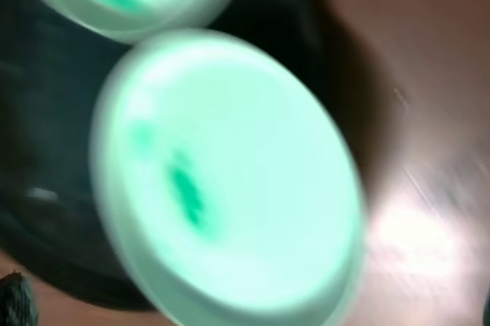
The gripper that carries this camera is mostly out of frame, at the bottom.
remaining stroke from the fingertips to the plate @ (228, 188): 16.5 cm
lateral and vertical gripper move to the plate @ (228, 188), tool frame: Left by 1.6 cm; down by 6.5 cm
